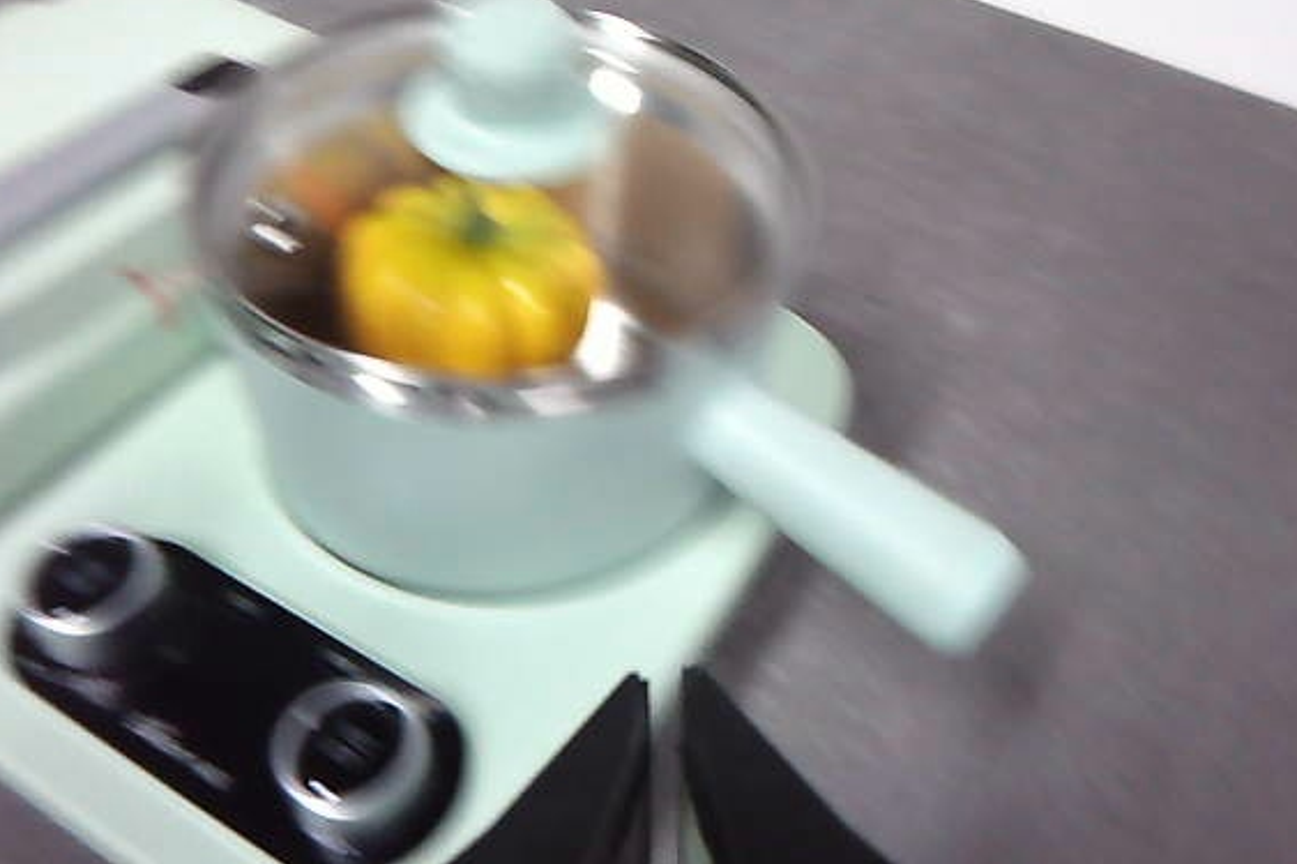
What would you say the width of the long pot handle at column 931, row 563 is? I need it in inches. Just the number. 1.1
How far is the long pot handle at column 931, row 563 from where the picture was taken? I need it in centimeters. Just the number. 23.4
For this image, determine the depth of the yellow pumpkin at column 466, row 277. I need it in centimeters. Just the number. 30.0
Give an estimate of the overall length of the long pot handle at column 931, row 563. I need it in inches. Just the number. 3.3
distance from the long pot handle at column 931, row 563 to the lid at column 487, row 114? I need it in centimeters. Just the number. 14.5
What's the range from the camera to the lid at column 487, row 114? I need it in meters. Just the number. 0.241
